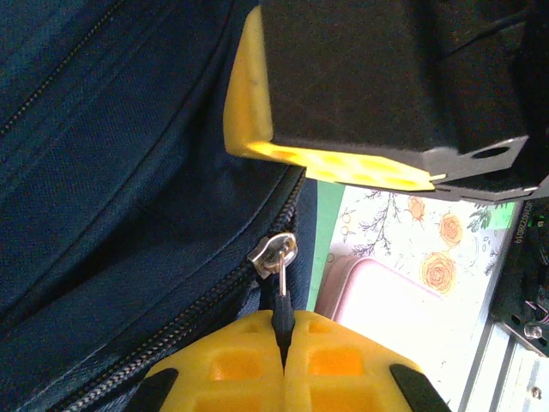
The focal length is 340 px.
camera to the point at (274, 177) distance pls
9.6 cm
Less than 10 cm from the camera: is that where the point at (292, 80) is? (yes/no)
yes
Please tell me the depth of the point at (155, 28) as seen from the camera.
10.9 cm
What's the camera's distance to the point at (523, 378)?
28.0 cm
